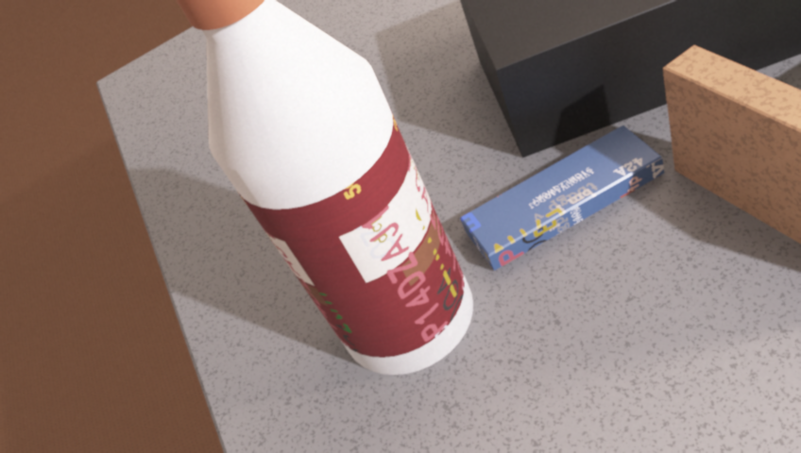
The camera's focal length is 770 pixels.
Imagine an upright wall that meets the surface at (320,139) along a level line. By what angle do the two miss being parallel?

28 degrees

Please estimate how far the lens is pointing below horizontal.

43 degrees

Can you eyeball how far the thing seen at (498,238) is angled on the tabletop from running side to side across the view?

23 degrees

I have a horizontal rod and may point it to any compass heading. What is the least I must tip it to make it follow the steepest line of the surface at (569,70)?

90 degrees

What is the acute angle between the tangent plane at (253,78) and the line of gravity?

28 degrees

